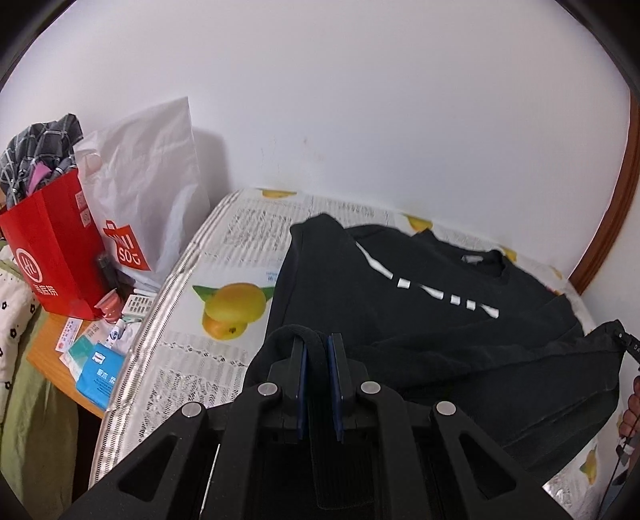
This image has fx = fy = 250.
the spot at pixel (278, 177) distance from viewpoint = 15.2 in.
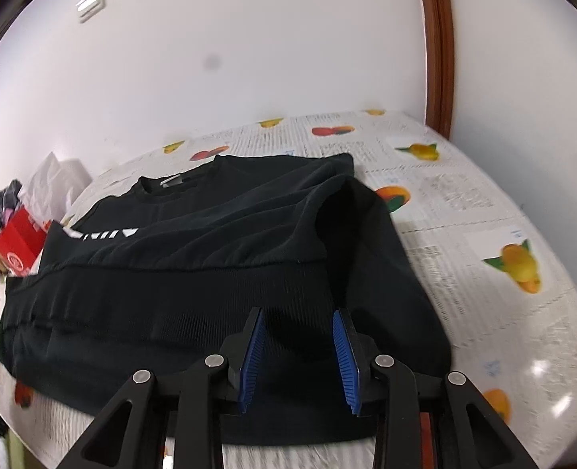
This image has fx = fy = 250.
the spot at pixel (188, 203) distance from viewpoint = 12.3 in.
